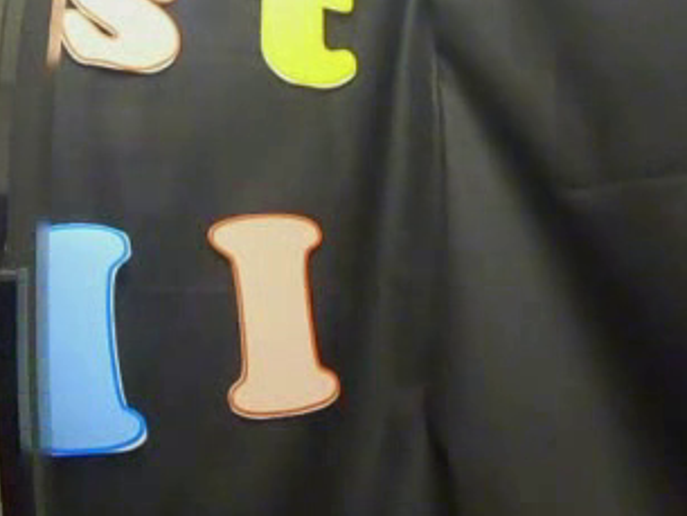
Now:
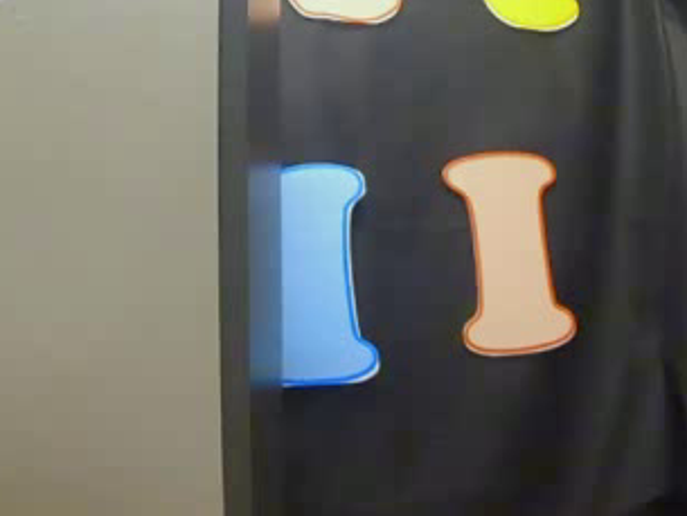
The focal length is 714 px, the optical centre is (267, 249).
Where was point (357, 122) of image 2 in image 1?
[123, 179]
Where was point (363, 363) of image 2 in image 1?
[131, 431]
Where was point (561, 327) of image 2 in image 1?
[325, 389]
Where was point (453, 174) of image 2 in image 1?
[219, 235]
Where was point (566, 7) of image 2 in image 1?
[344, 65]
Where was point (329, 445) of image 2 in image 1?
[97, 515]
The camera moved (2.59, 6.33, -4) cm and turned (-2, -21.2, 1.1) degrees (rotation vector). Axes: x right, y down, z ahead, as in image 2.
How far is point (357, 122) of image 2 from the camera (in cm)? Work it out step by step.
Same point in image 1: (123, 179)
Lens distortion: too large to triangulate
Estimated depth ≈ 98.7 cm
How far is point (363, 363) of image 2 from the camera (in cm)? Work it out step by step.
Same point in image 1: (131, 431)
Lens distortion: too large to triangulate
Estimated depth ≈ 86.5 cm
